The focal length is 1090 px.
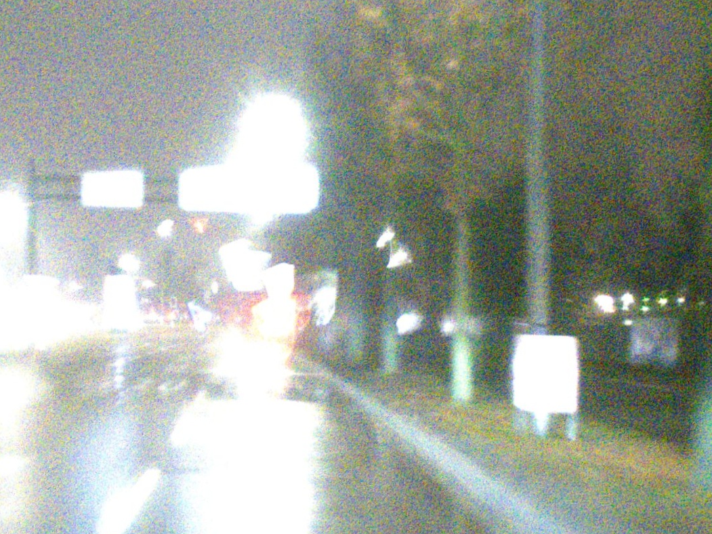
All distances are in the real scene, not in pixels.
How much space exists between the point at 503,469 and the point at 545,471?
0.45 metres

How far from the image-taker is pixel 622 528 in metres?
7.38

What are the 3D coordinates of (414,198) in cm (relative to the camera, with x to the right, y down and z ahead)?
(141, -158, 2694)

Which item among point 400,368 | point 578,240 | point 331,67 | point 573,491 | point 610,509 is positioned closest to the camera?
point 610,509

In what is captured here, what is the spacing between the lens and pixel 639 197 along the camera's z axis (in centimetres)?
3990

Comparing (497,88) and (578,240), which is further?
(578,240)

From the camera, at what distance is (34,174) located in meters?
41.7

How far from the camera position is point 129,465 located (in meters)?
42.1

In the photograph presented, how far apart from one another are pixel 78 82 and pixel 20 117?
256cm

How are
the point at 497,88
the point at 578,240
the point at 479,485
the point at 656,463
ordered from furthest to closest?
the point at 578,240, the point at 497,88, the point at 656,463, the point at 479,485

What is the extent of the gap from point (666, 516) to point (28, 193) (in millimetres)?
36994

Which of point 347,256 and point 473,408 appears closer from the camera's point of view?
point 473,408

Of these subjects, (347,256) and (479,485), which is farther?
(347,256)

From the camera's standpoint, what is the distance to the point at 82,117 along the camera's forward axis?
4173 centimetres

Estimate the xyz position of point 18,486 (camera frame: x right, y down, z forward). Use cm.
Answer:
(-295, 183, 937)

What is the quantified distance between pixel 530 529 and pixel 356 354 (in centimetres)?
2980

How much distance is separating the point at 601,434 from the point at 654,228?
2671 centimetres

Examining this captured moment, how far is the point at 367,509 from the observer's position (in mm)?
8803

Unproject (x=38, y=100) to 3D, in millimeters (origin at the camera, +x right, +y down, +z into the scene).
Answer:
(-12063, -6033, 41221)

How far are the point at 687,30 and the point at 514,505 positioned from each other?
12.3 feet

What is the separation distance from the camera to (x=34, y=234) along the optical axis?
41735mm

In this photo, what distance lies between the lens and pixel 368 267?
141 feet

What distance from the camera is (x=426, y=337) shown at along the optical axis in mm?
62747
